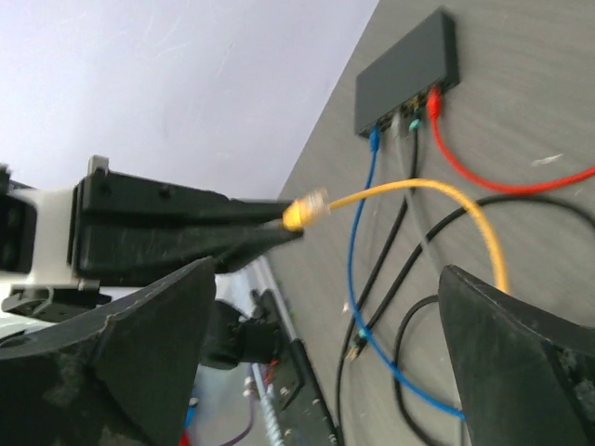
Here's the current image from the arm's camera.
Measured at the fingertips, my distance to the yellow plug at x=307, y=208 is 8.1 cm.
